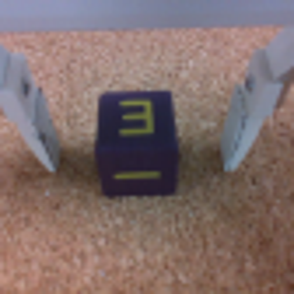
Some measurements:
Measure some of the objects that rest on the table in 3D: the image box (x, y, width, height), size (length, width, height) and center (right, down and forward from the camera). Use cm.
1. dark purple cube: [94, 91, 84, 105], [3.7, 3.4, 3.5], [-0.4, -0.1, 17.3] cm

